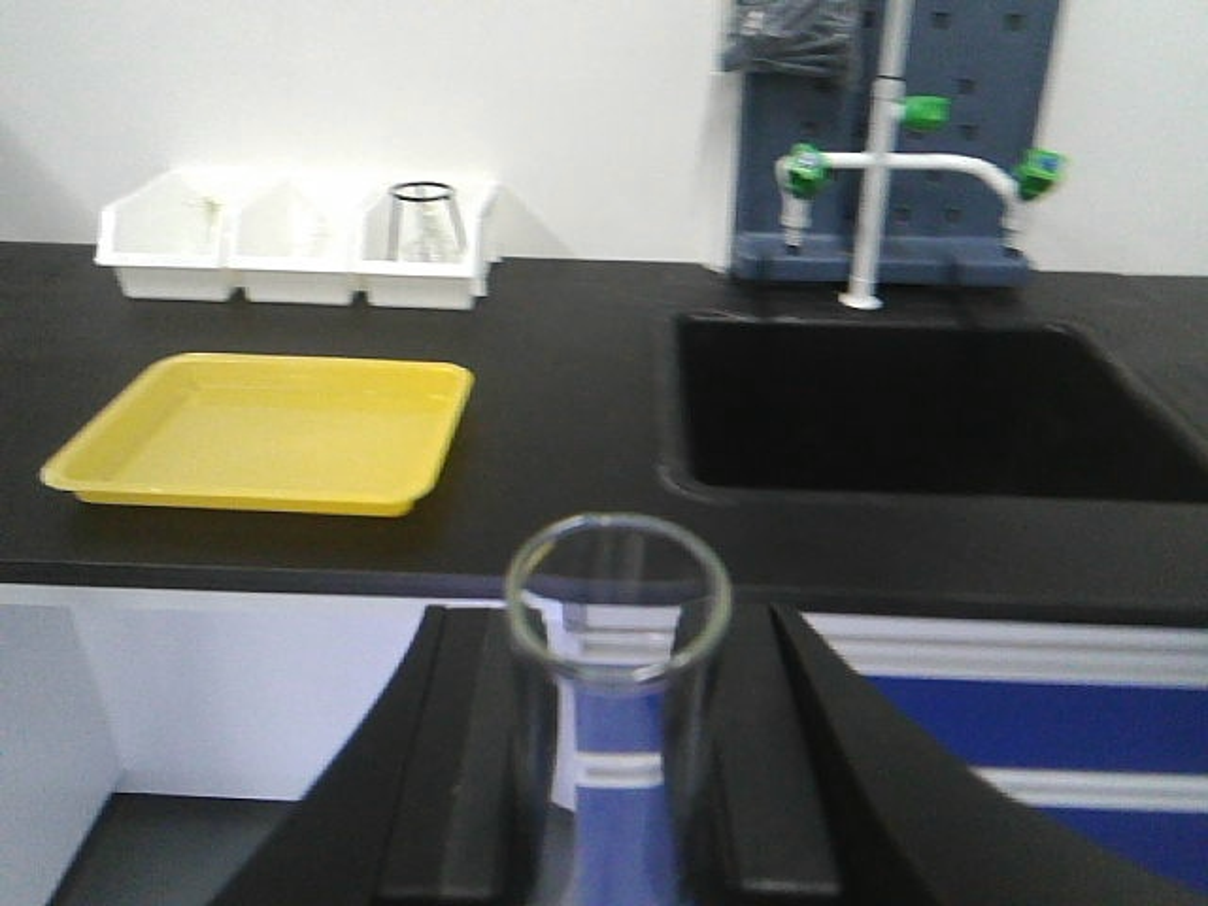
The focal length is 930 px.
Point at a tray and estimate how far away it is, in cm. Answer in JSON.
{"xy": [212, 429], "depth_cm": 94.0}
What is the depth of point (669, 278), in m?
1.326
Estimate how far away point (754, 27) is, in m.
1.151
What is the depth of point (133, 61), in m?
1.288
